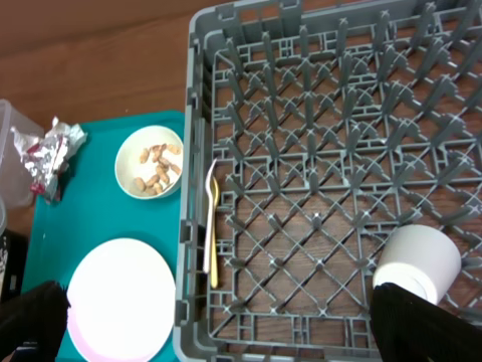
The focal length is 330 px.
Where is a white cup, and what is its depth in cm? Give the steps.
Position in the image: (420, 260)
Edge pixels: (384, 251), (458, 273)
Size in pixels = √((458 − 384)² + (273 − 251)²) = 77 px
Physical size ≈ 7.7 cm
Depth = focal length × physical size / size in pixels = 330 × 7.7 / 77 = 33.0 cm
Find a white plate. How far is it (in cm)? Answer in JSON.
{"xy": [122, 291], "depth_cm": 50.3}
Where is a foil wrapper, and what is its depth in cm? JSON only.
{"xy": [45, 152], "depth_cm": 56.0}
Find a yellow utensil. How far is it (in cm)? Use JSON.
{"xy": [215, 184], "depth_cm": 47.1}
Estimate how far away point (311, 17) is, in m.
0.49
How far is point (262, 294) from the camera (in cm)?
44.4
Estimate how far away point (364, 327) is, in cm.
39.8
